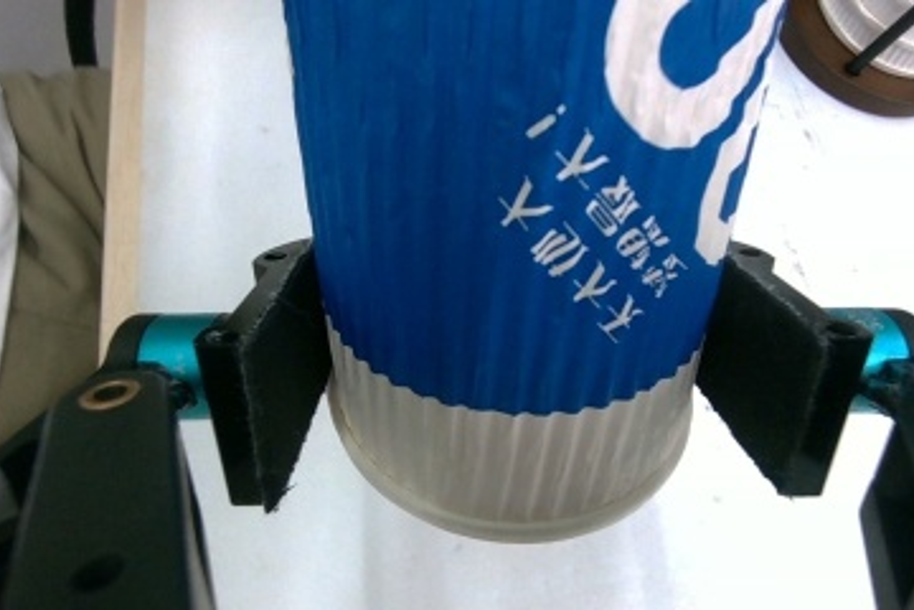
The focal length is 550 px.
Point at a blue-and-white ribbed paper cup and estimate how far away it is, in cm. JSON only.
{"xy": [526, 128], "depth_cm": 5.8}
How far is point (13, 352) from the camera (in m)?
0.239
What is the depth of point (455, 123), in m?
0.059
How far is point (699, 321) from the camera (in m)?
0.083
